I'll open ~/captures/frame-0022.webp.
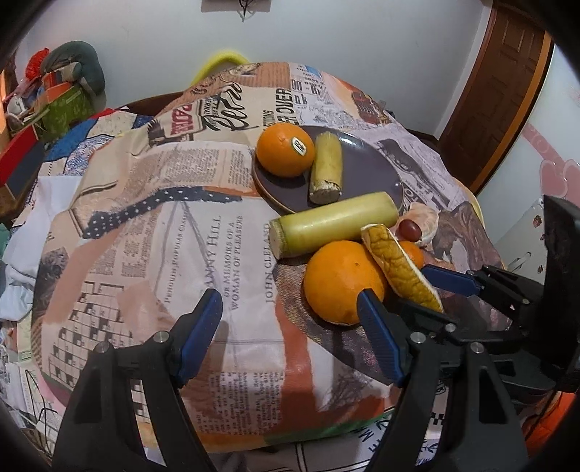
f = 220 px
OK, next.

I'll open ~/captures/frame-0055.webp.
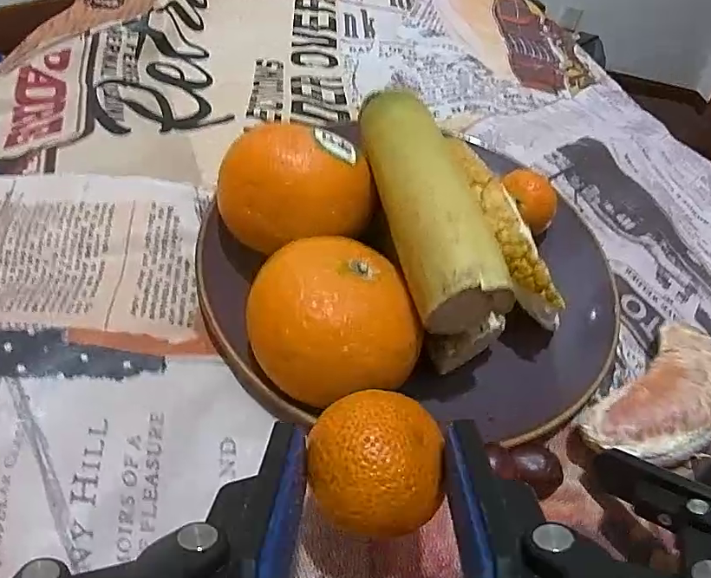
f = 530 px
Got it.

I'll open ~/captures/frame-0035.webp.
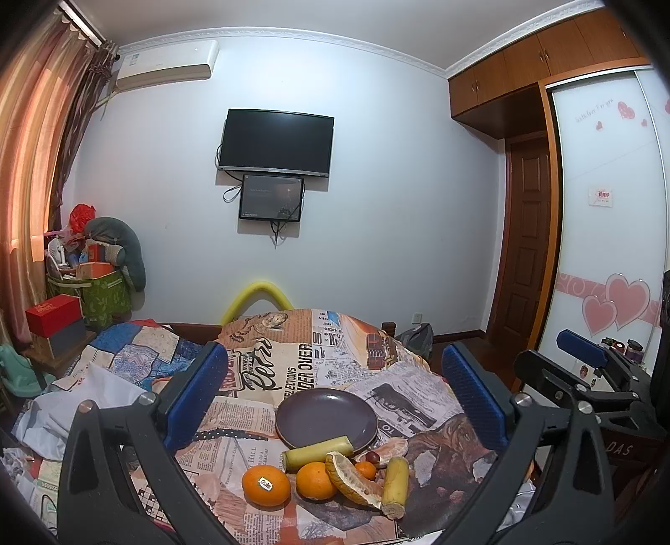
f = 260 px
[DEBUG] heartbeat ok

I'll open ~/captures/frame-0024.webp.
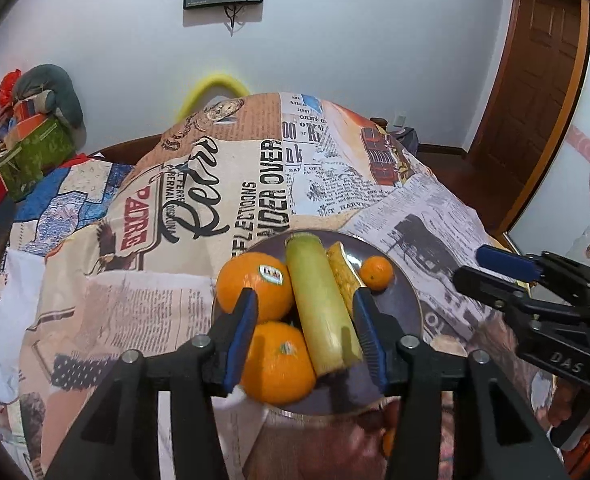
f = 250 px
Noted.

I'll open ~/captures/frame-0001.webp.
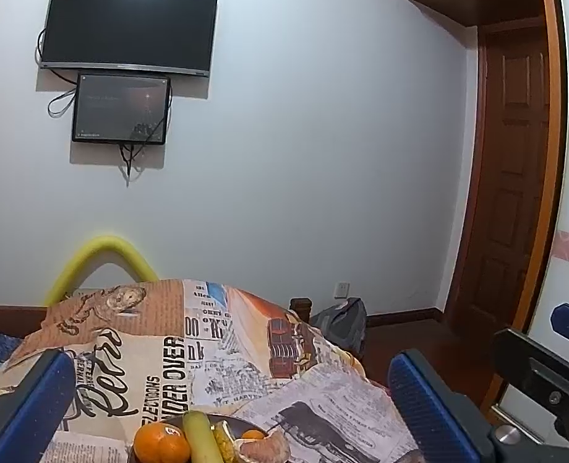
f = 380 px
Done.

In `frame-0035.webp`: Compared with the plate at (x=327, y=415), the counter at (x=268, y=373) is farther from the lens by 7.0 inches.
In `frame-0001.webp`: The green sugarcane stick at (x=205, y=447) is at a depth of 13.9 inches.
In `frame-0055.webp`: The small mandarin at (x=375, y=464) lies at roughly 4.5 inches from the camera.
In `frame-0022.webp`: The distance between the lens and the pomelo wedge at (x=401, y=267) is 5.0 inches.
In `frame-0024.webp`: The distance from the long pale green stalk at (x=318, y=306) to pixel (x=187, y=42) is 55.3 inches.
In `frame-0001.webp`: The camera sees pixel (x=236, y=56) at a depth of 62.9 inches.
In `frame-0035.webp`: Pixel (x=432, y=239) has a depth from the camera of 77.6 inches.
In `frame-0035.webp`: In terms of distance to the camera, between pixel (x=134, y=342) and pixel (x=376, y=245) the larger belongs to pixel (x=376, y=245).
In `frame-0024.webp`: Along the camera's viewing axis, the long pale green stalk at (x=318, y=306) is 6.3 inches out.
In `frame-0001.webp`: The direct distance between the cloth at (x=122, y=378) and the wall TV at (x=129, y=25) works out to 54.1 inches.
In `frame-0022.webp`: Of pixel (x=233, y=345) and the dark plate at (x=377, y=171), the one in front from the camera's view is pixel (x=233, y=345).
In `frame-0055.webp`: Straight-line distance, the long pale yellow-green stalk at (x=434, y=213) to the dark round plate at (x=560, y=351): 3.8 inches.
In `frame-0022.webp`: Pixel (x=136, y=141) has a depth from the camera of 10.6 inches.
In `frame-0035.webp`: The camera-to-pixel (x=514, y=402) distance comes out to 2.5 inches.
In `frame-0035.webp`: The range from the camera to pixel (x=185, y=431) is 2.7 inches.
